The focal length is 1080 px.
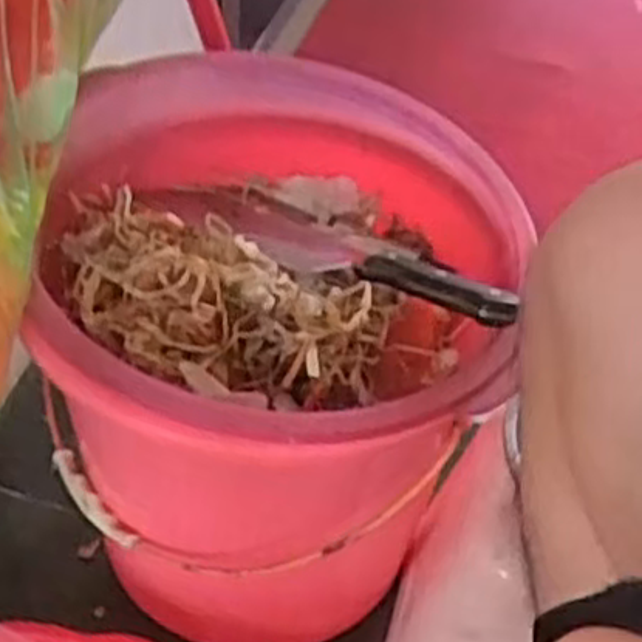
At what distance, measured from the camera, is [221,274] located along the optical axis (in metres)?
0.650

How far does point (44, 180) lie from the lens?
554mm

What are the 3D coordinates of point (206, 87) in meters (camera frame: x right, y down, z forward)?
(-0.085, -0.173, 0.816)

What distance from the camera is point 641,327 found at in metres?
0.408

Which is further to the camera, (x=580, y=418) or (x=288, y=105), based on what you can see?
(x=288, y=105)

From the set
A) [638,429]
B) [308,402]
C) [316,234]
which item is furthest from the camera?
[316,234]

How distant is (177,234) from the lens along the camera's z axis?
2.314 ft

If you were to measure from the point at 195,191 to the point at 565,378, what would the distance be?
456 mm

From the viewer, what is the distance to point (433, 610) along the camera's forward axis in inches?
30.38

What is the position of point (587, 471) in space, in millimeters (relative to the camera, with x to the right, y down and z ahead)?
(112, 63, 451)

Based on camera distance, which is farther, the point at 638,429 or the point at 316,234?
the point at 316,234

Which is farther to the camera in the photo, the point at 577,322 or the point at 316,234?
the point at 316,234

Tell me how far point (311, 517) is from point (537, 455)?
0.230 metres

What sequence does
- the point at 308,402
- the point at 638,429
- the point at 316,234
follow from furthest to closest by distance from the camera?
the point at 316,234
the point at 308,402
the point at 638,429

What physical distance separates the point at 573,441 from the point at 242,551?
29.2 cm

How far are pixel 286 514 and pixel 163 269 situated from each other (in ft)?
0.559

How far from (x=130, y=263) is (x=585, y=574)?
316 millimetres

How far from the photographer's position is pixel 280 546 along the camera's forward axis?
2.286 feet

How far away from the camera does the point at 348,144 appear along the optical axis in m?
0.822

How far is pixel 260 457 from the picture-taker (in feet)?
1.924

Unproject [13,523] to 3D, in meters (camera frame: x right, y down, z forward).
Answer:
(-0.267, 0.176, 0.927)

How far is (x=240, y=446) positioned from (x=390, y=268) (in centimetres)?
17.6
